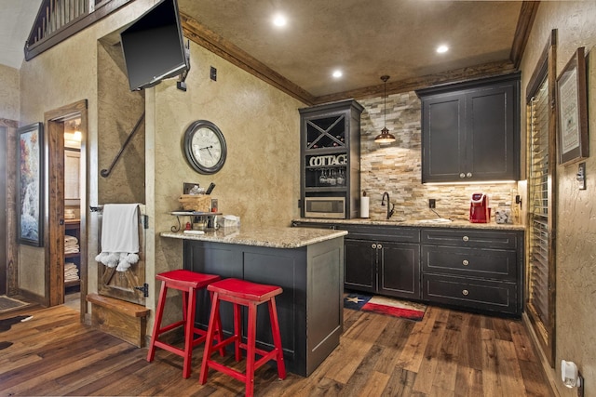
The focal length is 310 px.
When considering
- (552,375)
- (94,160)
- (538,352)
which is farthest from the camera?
(94,160)

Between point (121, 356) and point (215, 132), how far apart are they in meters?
2.13

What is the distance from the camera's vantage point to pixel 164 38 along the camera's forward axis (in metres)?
2.35

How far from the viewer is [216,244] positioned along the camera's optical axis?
8.44 ft

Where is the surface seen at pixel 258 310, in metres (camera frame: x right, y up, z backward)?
(-0.30, -0.85, -2.35)

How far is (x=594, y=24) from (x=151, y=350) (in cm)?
319

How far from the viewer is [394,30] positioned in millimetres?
3078

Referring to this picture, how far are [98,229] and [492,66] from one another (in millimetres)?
4777

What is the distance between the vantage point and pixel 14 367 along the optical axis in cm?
224

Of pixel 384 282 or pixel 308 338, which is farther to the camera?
pixel 384 282

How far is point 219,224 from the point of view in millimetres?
3002

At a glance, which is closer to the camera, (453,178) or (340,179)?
(453,178)

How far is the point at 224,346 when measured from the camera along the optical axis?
7.75 feet

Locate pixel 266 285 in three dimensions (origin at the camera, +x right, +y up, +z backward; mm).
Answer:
(-214, -600, -2123)

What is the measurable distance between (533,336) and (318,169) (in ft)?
10.5

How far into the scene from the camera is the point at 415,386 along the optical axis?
2.02 m

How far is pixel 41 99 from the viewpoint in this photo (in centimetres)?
361

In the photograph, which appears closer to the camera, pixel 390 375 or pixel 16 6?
pixel 390 375

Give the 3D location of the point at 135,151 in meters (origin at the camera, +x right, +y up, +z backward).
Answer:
(-1.70, 0.50, -3.23)

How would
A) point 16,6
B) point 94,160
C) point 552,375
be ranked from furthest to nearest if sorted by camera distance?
1. point 16,6
2. point 94,160
3. point 552,375

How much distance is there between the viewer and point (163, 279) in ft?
7.65

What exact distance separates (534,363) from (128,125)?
415cm

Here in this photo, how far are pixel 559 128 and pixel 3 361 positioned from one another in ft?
13.3
